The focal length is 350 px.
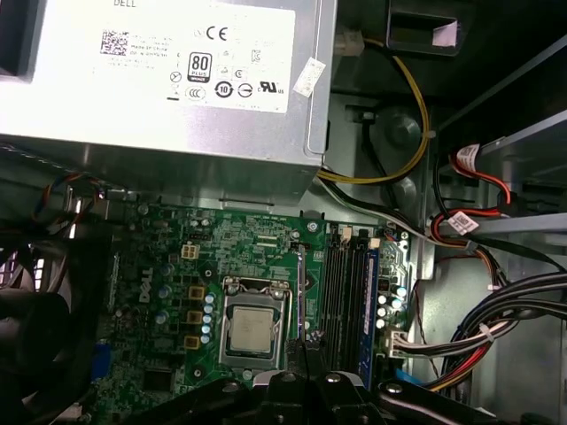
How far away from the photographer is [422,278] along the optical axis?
28.0cm

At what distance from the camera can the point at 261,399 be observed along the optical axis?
103 millimetres

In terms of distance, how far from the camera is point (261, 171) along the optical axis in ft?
0.515

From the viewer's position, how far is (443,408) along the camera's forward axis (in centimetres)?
9.9

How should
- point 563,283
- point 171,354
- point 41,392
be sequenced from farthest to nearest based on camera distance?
1. point 171,354
2. point 563,283
3. point 41,392

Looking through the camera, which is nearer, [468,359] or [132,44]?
[132,44]

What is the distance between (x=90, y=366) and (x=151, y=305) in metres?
0.064

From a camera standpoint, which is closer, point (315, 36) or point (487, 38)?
point (315, 36)

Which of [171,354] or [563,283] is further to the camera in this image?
[171,354]

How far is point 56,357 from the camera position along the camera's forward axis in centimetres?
19.2

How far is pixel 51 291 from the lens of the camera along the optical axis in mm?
191

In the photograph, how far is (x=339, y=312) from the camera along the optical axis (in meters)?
0.266

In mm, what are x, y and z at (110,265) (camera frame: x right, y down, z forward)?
(-133, 37, 267)

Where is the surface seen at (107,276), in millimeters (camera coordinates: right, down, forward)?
(-135, 46, 267)

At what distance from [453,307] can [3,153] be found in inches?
12.45

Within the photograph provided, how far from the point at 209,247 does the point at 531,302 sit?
0.713ft

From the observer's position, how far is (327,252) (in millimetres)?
272

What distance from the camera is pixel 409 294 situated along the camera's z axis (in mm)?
281

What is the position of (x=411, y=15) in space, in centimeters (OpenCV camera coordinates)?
(5.3, -8.3, 14.3)

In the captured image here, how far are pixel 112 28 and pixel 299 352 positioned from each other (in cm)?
15.0

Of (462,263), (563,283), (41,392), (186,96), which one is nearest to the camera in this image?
(186,96)

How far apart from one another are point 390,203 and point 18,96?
247mm

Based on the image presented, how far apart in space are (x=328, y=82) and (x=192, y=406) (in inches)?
4.73
